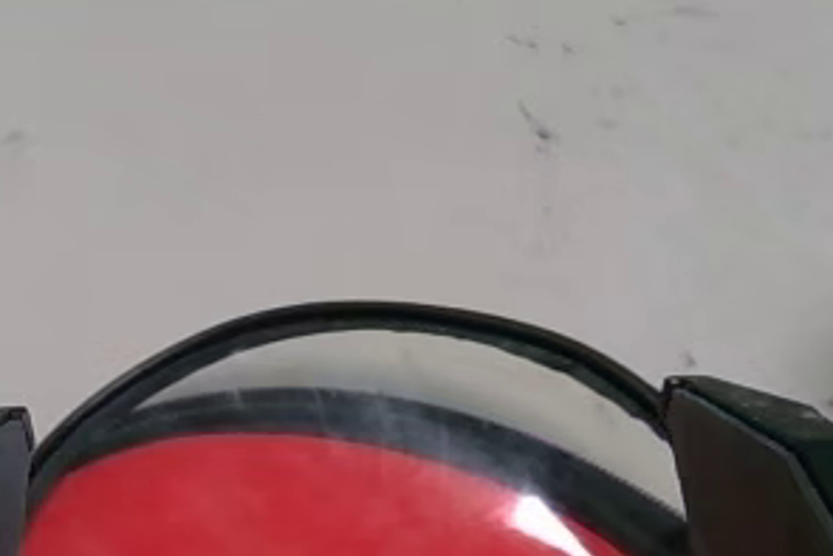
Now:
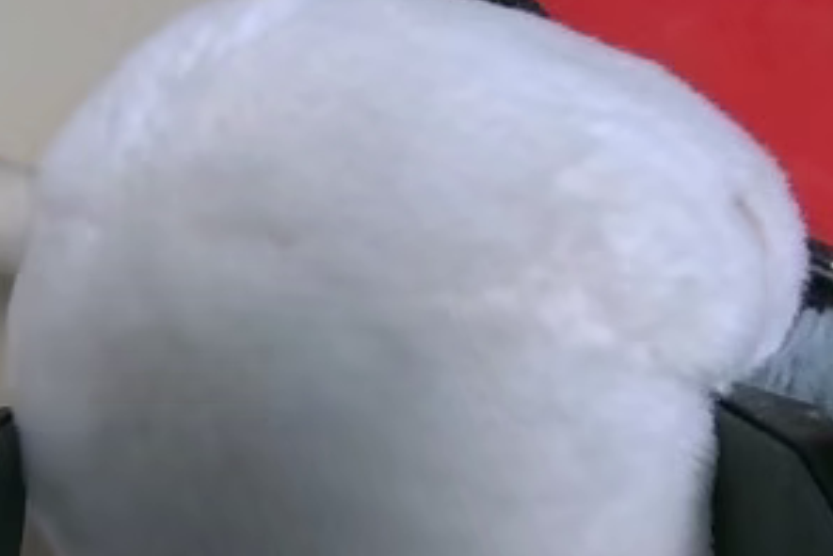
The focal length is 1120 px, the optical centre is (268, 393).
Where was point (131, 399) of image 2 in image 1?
out of view
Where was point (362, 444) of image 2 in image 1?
out of view
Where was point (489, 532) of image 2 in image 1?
out of view
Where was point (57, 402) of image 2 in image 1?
out of view
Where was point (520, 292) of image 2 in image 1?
out of view
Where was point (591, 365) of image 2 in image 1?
out of view
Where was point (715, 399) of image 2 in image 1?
moved
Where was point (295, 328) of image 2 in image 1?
out of view
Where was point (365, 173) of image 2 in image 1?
out of view
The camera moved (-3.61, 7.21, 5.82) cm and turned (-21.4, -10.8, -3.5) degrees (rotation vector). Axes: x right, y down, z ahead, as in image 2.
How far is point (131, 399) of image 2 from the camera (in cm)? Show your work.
Same point in image 1: out of view, so can't triangulate
Depth ≈ 10.7 cm
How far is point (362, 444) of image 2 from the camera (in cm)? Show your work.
Same point in image 1: out of view, so can't triangulate
Depth ≈ 9.9 cm
